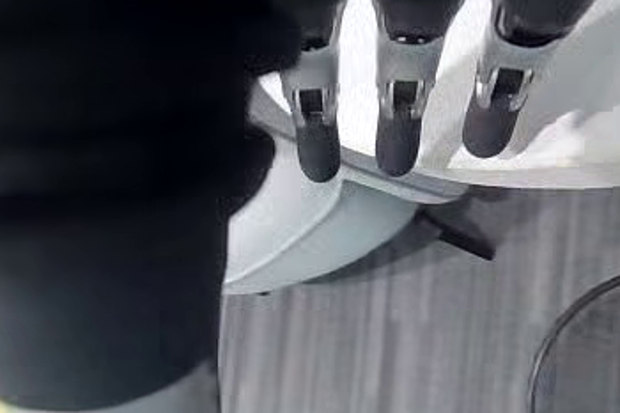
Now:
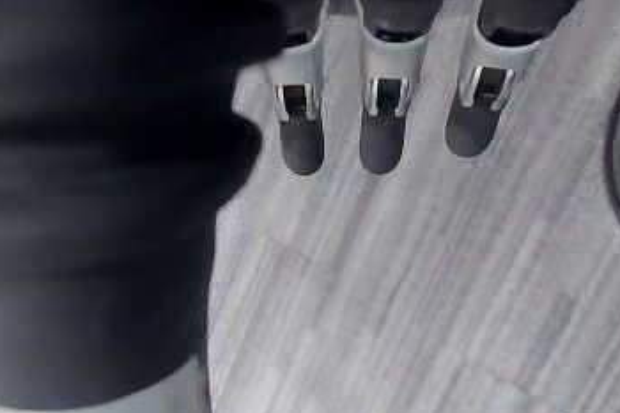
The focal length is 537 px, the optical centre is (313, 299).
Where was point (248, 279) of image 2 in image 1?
out of view
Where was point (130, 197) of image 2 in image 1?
on the gripper
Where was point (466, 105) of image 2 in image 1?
on the gripper
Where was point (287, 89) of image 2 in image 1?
on the gripper
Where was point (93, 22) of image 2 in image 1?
on the gripper
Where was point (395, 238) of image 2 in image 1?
out of view
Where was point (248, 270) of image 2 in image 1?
out of view
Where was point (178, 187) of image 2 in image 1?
on the gripper
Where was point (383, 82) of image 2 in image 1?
on the gripper
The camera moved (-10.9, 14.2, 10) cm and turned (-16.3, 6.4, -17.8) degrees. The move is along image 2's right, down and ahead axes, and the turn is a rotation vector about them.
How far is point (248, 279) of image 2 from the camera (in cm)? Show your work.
Same point in image 1: out of view, so can't triangulate
Depth ~ 102.8 cm
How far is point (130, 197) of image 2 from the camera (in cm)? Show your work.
Same point in image 1: it moves with the camera, so can't triangulate
Depth ~ 4.9 cm
